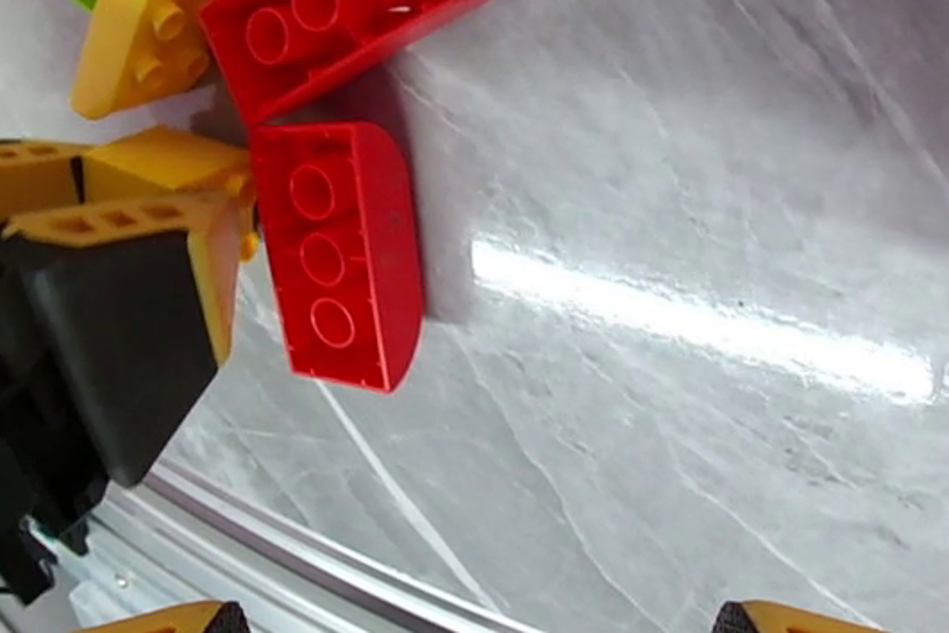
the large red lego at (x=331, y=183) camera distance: 164 millimetres.
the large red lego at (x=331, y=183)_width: 37 millimetres.
